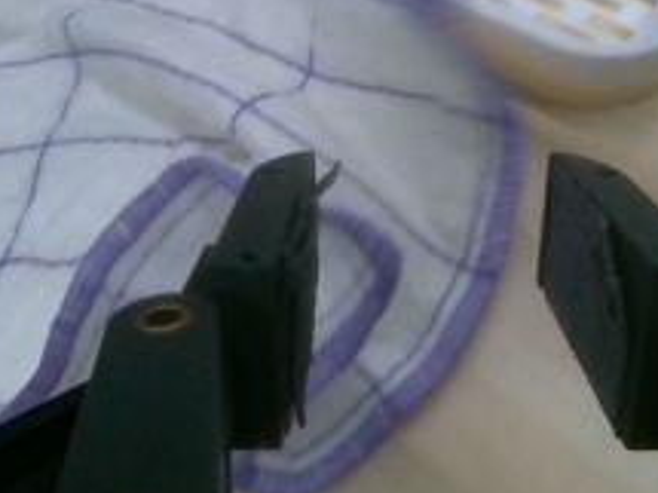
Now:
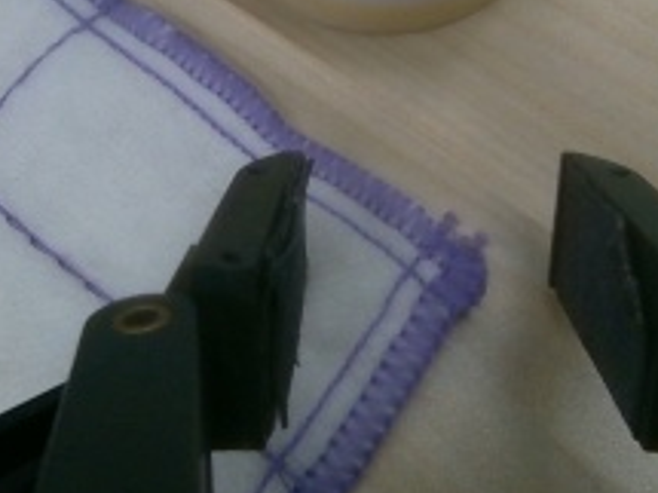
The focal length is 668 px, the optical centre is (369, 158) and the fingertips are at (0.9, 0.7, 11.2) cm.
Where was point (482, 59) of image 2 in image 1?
out of view
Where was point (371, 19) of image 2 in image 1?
[594, 98]
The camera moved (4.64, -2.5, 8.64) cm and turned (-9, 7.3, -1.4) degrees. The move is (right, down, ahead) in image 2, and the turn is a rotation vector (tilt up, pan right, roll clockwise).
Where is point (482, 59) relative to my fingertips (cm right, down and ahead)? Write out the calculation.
Same point in image 1: out of view, so can't triangulate
Estimated depth ~ 13.4 cm
Right of the camera = (x - centre x) * depth / focal length = (482 - 369) * 13.4 / 668 = 2.3 cm
Down from the camera = (y - centre y) * depth / focal length = (59 - 158) * 13.4 / 668 = -2.0 cm
Offset = (right, down, depth) - fingertips = (2.3, -2.0, 13.4) - (0.9, 0.7, 11.2) = (1.4, -2.7, 2.2) cm
If I closed now, would that point be between the fingertips? no
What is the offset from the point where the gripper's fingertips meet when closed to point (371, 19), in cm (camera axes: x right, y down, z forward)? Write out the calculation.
Same point in image 1: (594, 98)
Lens distortion: small
With the camera's turn undone = (594, 98) rotated by (9, -7.3, 1.4) degrees = (510, -2)
Shift in x = 510 - 371 = 139 px
Pixels from centre = 510 - 369 = 141 px
Depth = (focal length * move right - pixels from centre * move ahead) / shift = (668 * 4.64 - 141 * 8.64) / 139 = (3099.52 - 1218.24) / 139 = 1881.28 / 139 = 13.5 cm
Right of the camera = (x - centre x) * depth / focal length = (371 - 369) * 13.5 / 668 = 0.0 cm
Down from the camera = (y - centre y) * depth / focal length = (19 - 158) * 13.5 / 668 = -2.8 cm
Offset = (right, down, depth) - fingertips = (0.0, -2.8, 13.5) - (0.9, 0.7, 11.2) = (-0.9, -3.5, 2.3) cm
If I closed now, would that point be between the fingertips? no
